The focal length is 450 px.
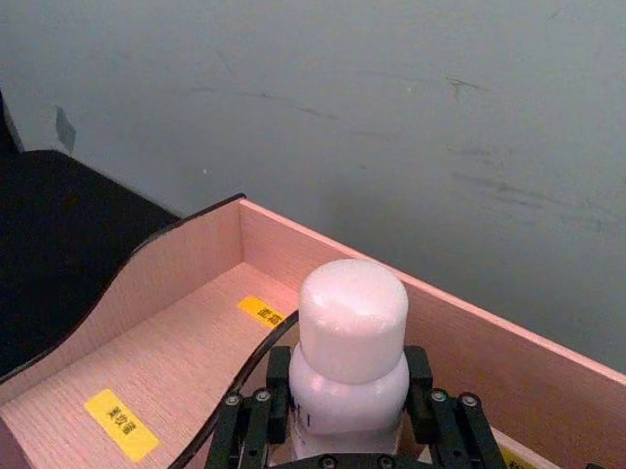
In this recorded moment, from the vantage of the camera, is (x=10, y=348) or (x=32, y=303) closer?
(x=10, y=348)

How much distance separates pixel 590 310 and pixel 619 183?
0.291 feet

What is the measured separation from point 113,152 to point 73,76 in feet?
0.366

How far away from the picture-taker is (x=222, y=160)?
46.5 cm

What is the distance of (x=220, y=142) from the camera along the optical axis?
453 mm

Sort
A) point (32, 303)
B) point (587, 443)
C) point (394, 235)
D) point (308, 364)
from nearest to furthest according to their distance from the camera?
point (308, 364)
point (587, 443)
point (394, 235)
point (32, 303)

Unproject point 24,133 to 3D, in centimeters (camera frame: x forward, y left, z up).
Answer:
(81.4, 52.6, 18.4)

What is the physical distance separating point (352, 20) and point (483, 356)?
23.1cm

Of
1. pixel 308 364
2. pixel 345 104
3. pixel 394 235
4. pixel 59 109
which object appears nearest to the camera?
pixel 308 364

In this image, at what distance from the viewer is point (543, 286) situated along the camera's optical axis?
0.295 meters

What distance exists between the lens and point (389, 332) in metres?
0.129

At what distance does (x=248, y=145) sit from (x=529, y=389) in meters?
0.315

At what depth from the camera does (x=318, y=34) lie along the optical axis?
12.71 inches

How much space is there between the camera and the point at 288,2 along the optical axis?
1.078ft

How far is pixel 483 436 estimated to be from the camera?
123mm

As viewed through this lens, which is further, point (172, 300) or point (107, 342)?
point (172, 300)

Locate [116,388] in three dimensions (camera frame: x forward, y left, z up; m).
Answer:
(0.247, 0.107, -0.084)

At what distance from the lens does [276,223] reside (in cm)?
29.9

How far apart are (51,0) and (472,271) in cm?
59.0

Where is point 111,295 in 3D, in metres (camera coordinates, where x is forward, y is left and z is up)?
(0.265, 0.119, -0.036)

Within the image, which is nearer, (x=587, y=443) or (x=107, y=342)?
(x=587, y=443)

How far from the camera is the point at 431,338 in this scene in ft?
0.814

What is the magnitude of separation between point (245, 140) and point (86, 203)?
0.947ft
